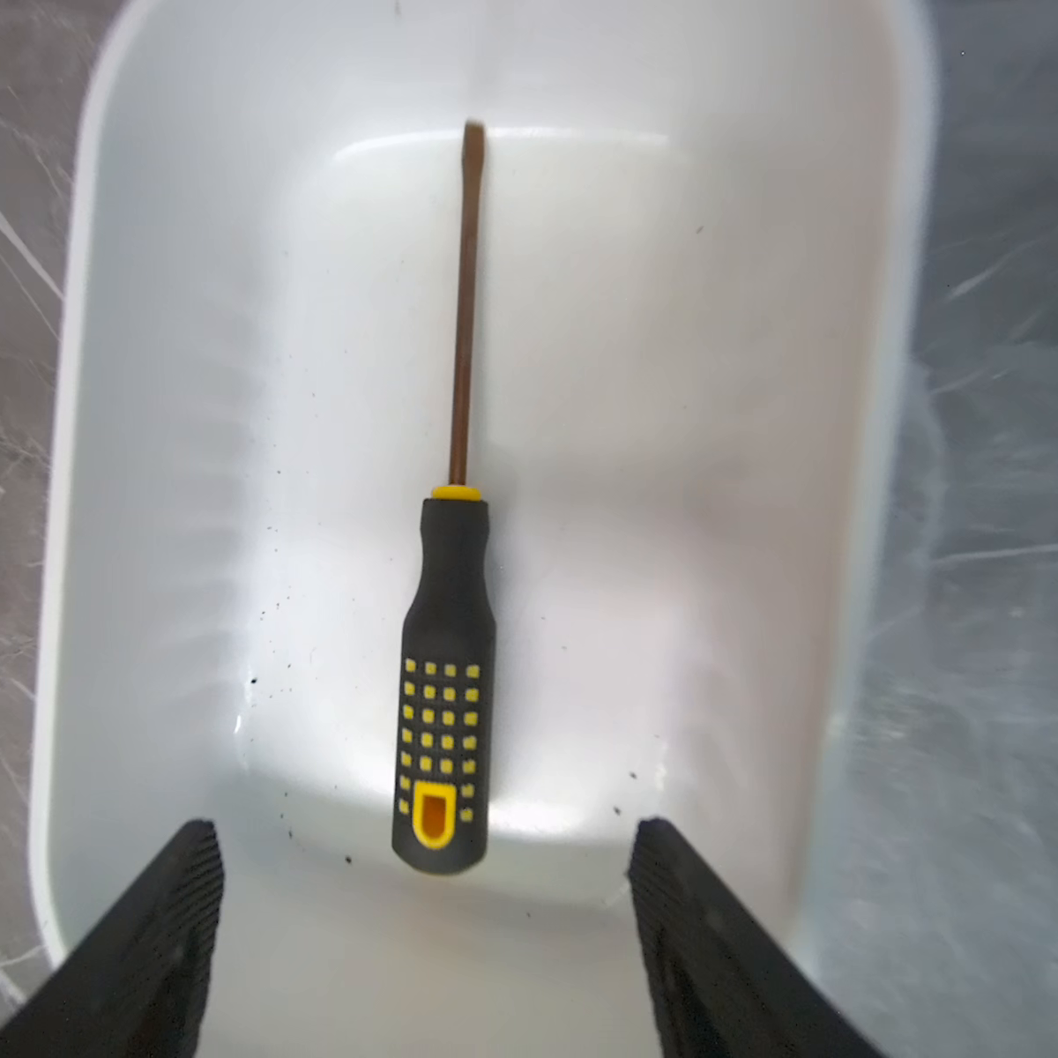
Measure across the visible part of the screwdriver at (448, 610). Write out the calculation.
Physical size ≈ 18.8 cm
Opposite edges: (437, 874), (471, 122)
Size in pixels = sqrt((471 - 437)^2 + (874 - 122)^2) = 753 px
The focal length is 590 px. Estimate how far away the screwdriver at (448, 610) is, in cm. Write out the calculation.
Distance from the camera = focal length * physical size / size in pixels = 590 * 18.8 / 753 = 14.7 cm
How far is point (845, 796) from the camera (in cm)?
15.1
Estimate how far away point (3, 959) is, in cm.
22.0
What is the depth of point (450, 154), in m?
0.167
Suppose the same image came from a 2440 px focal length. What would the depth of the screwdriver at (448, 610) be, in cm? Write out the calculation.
Distance from the camera = focal length * physical size / size in pixels = 2440 * 18.8 / 753 = 60.9 cm
